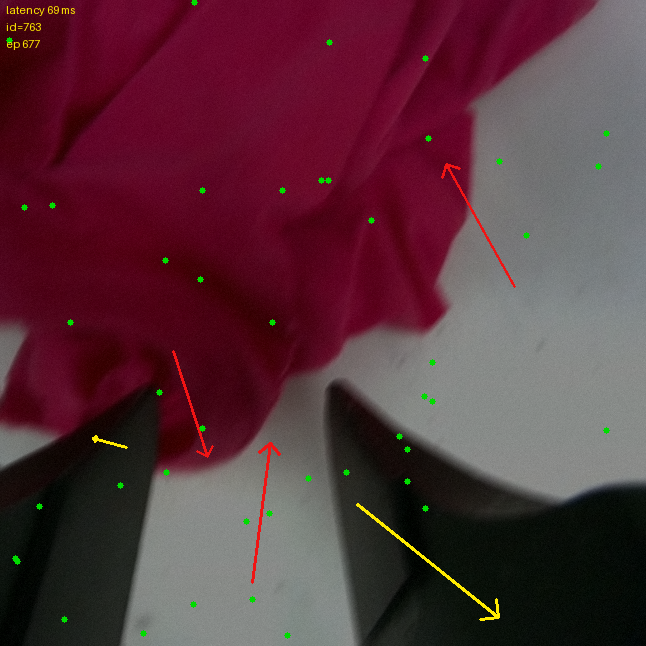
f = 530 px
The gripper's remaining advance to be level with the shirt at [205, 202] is 5.8 centimeters.
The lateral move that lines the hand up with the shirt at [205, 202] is 1.2 centimeters to the left.
